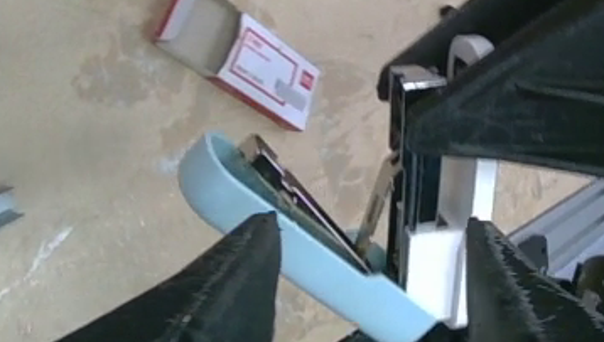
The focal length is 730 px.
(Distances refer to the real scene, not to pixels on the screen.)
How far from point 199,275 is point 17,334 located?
9.48 inches

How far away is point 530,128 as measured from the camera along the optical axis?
20.6 cm

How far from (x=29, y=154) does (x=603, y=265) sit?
400mm

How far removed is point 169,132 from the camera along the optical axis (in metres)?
0.371

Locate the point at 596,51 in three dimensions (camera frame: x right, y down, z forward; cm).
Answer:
(8.4, -3.4, 19.6)

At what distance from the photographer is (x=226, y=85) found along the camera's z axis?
0.384m

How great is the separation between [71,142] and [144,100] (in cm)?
4.1

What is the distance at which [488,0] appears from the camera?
0.229 meters

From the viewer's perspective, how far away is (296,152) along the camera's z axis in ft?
1.434

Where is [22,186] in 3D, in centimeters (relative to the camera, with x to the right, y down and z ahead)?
(-11.4, 0.5, 32.1)

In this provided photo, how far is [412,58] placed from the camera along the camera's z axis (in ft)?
0.767

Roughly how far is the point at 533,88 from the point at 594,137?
0.089 ft

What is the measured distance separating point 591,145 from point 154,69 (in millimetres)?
223

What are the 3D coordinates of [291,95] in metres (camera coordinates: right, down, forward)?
(-0.005, -0.043, 0.413)

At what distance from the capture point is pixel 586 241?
760 millimetres

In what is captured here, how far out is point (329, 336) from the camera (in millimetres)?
468

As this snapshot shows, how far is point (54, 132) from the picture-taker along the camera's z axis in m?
0.329
